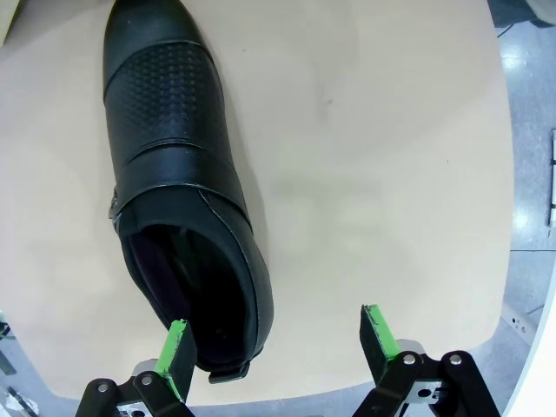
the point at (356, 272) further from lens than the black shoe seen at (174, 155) Yes
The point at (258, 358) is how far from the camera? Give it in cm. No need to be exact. 29 centimetres
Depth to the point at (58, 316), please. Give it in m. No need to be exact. 0.28 metres
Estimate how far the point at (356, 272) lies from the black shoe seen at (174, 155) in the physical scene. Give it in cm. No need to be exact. 18 centimetres
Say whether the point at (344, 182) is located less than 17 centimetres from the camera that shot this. No
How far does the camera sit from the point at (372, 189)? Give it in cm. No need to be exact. 24 centimetres
